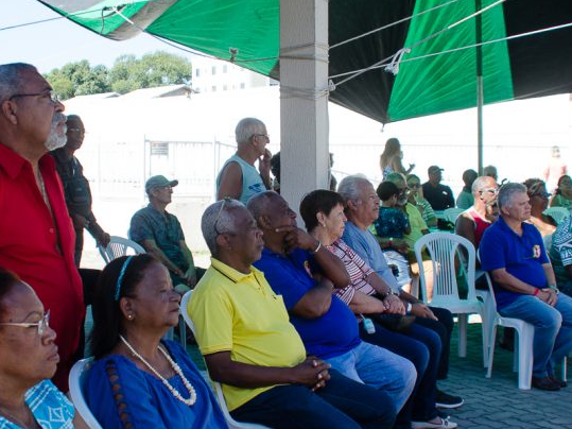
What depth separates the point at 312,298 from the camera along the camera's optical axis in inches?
173

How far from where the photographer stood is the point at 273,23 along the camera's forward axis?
959cm

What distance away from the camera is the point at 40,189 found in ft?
9.63

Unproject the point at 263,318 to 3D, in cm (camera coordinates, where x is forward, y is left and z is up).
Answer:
(383, 10, -44)

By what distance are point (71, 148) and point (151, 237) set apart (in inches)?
40.7

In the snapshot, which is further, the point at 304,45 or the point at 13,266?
the point at 304,45

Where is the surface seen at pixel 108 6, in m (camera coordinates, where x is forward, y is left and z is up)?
(8.14, 1.61, 1.88)

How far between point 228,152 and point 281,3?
39.1 ft

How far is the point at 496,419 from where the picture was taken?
5617 millimetres

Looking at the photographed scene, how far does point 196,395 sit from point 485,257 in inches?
159

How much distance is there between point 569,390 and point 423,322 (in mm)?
1495

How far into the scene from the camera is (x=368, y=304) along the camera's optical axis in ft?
16.5

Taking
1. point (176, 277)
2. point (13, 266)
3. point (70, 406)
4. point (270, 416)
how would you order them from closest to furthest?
1. point (70, 406)
2. point (13, 266)
3. point (270, 416)
4. point (176, 277)

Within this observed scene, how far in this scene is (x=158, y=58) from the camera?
3025 inches

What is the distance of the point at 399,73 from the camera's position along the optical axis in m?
12.1

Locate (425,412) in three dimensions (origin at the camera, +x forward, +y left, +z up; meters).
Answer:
(5.36, -0.82, -1.17)

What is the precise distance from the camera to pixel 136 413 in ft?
8.83

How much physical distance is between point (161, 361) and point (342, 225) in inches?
87.4

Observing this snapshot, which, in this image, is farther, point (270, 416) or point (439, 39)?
point (439, 39)

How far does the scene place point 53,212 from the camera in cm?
298

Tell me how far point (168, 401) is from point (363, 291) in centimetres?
253

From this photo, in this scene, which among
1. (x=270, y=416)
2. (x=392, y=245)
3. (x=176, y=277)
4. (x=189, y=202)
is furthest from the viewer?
(x=189, y=202)

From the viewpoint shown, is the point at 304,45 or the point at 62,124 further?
the point at 304,45
